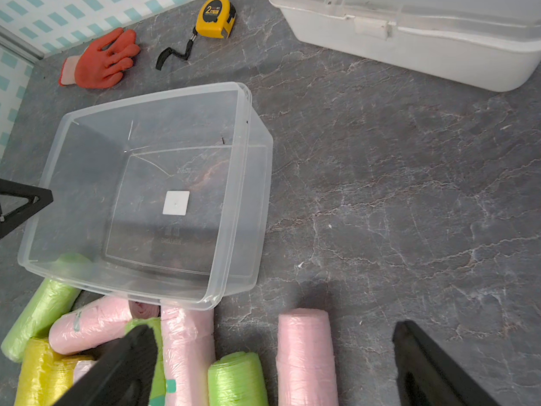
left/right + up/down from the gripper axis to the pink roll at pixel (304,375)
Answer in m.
You'd move 0.026 metres right and 0.147 metres down.
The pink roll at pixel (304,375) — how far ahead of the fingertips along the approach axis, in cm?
About 8.2 centimetres, forward only.
